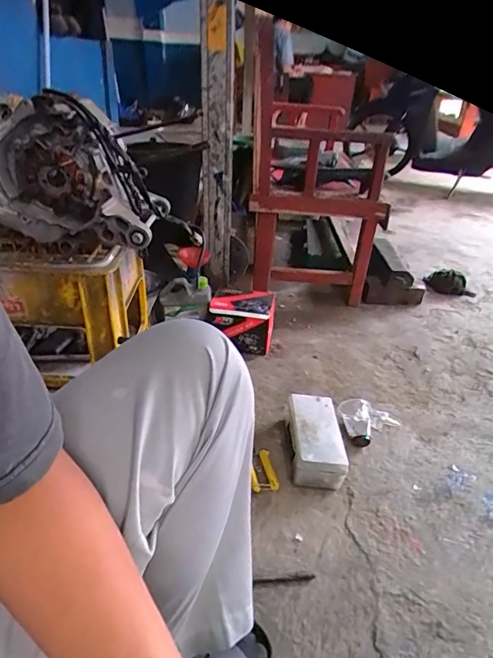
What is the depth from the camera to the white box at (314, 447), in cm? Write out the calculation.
Opposite edges: (314, 395), (321, 489)
Actual span across the view ≈ 19.6 cm
Span in the image = sqrt((321 - 314)^2 + (489 - 395)^2) = 94 px
Focal length ≈ 440 px
Depth = focal length * actual span / span in the image = 440 * 19.6 / 94 = 91.7 cm
